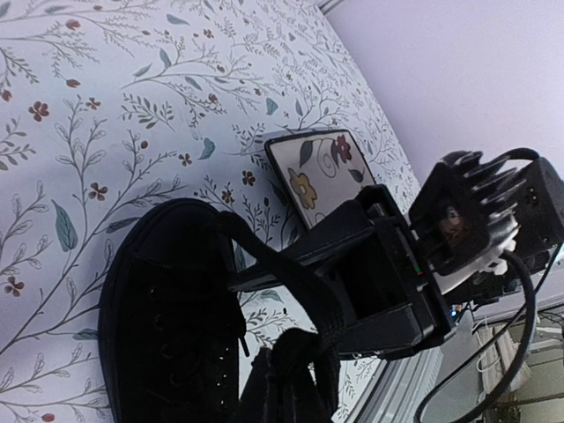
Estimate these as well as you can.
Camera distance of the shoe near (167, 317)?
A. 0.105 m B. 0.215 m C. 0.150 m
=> C
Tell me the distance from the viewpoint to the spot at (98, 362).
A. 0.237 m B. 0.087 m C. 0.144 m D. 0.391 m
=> C
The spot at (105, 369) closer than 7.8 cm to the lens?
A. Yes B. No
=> B
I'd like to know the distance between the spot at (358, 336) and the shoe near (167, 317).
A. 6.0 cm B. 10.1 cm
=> B
